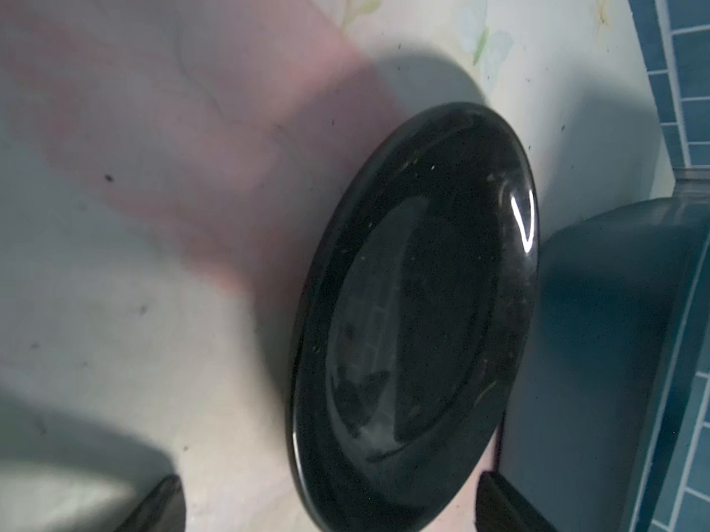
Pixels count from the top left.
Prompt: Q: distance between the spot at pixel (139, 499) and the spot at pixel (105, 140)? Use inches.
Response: About 3.0 inches.

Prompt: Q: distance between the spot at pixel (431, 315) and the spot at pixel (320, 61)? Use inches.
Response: About 3.6 inches.

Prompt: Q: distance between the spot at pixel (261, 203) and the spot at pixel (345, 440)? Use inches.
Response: About 3.0 inches.

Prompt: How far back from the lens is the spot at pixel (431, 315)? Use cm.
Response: Looks like 15.0 centimetres.

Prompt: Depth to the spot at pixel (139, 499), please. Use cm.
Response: Estimated at 8.7 centimetres.

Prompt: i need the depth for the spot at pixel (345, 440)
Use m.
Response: Close to 0.125 metres.

